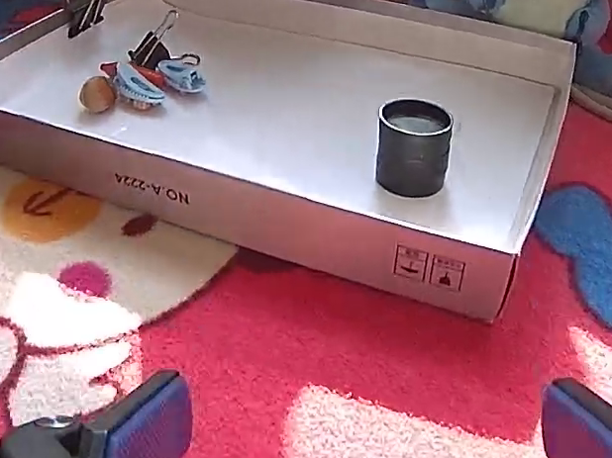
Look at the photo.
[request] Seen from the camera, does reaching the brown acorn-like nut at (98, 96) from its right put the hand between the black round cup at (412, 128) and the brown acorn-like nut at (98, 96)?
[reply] Yes
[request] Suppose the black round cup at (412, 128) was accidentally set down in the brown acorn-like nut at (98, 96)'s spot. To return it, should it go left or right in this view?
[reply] Right
